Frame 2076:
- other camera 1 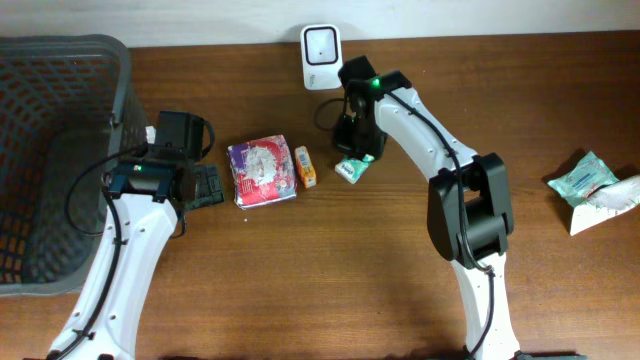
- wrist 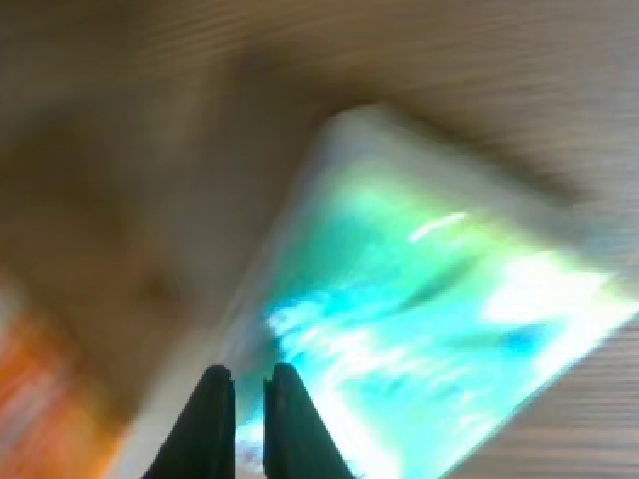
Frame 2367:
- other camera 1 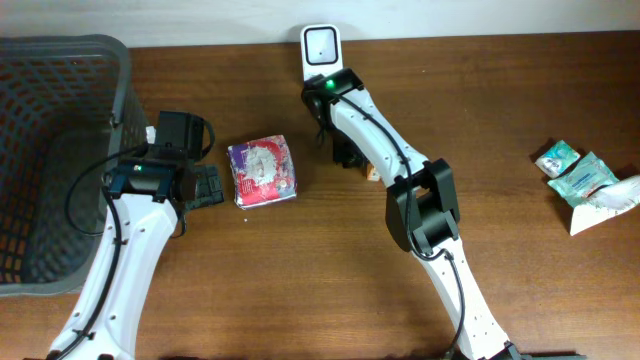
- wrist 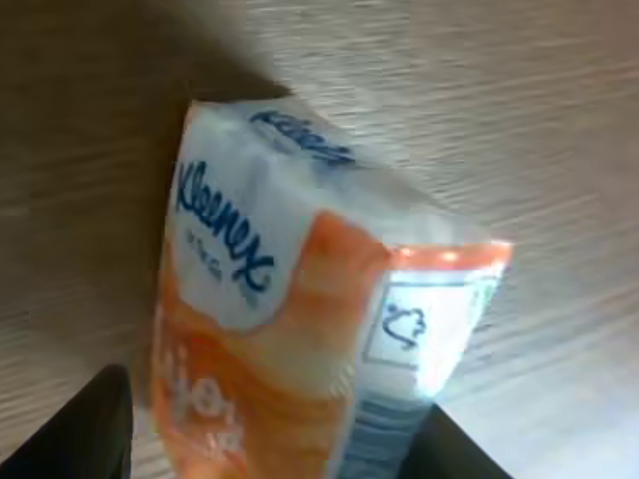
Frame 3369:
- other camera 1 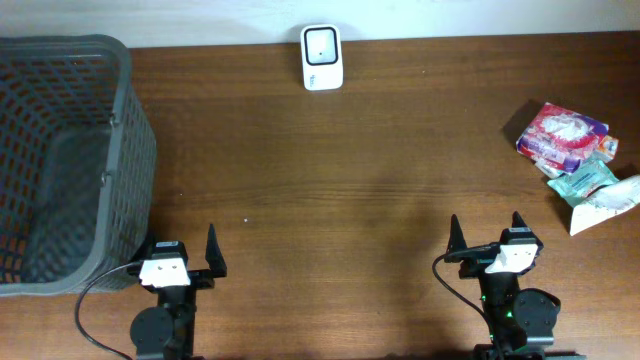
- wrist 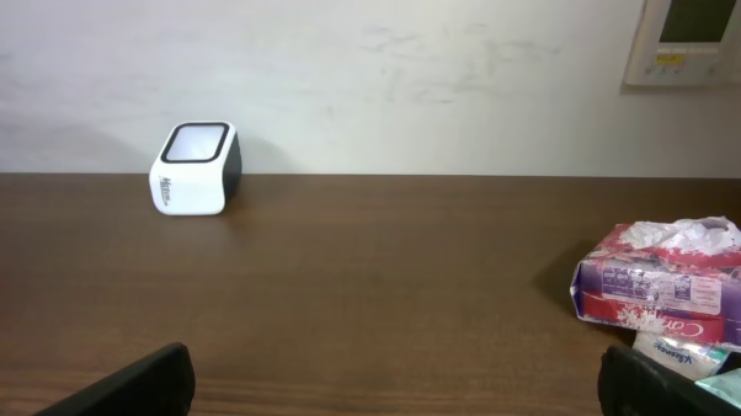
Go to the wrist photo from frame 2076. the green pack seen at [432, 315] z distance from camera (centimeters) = 9.8
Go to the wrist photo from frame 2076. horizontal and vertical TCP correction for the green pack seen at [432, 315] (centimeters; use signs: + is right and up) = 3.4, 1.1
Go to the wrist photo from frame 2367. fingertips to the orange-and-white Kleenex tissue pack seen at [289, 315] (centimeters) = 3.2
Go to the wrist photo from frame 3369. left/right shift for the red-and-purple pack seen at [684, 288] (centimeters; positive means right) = 20.4
